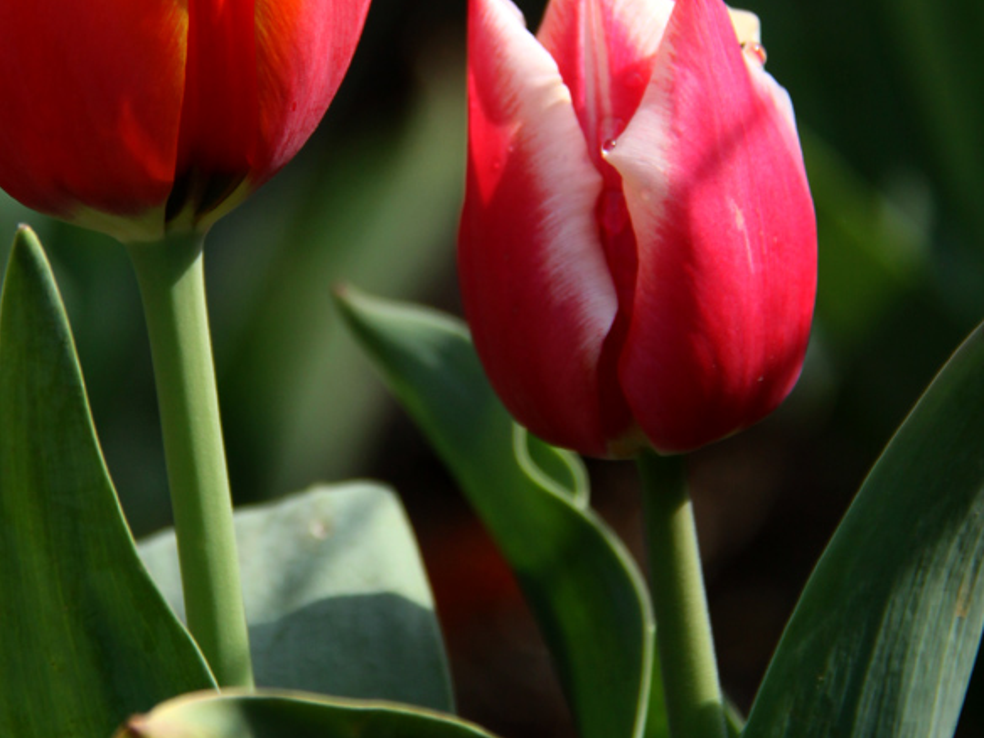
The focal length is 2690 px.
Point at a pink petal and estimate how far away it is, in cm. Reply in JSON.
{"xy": [715, 235], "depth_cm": 30.4}
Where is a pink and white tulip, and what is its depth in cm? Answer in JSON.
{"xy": [631, 209], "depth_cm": 30.5}
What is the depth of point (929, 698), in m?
0.326
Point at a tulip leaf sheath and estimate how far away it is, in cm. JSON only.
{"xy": [44, 551], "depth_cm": 30.2}
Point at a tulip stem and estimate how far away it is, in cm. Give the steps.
Pixel: (194, 450)
Edge pixels: (167, 238), (228, 686)
Size in the image = √((228 - 167)² + (686 - 238)²) = 452 px
True size ≈ 5.2 cm
Distance = focal length × true size / size in the image = 2690 × 5.2 / 452 = 30.9 cm
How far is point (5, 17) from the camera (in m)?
0.290
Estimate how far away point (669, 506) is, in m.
0.323
